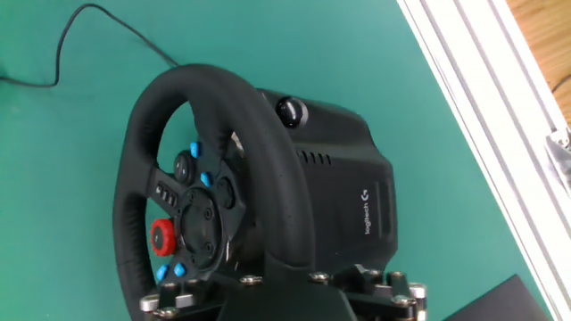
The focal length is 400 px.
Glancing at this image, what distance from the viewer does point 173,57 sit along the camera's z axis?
1.679 ft

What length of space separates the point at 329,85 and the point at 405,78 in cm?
9.7

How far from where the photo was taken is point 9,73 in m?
0.51

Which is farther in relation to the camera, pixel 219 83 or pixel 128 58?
pixel 128 58

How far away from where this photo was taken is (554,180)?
51.9 centimetres

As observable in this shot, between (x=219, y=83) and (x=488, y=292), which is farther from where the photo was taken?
(x=488, y=292)

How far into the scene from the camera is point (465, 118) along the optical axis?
0.52m

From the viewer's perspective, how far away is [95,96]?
51.0cm

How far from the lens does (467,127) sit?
1.706 ft

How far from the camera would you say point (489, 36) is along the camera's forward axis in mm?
523

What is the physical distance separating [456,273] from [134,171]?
0.40 meters

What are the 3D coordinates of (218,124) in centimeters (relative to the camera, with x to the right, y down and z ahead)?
(-5.0, -3.0, 28.6)

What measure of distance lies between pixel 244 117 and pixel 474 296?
415 millimetres

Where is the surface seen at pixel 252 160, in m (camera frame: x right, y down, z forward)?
(-0.022, -0.004, 0.245)

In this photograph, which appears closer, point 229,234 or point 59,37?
point 229,234

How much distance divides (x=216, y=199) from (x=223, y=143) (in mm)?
45

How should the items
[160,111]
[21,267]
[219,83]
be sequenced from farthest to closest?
[21,267] → [160,111] → [219,83]

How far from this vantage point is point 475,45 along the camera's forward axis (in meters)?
0.52

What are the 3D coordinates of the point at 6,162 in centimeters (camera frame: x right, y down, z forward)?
(-35.6, -0.4, 50.8)

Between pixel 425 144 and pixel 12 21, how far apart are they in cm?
55.0

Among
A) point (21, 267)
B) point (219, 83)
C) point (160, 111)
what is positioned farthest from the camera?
point (21, 267)

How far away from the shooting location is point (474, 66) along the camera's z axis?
521 mm

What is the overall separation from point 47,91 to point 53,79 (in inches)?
0.63
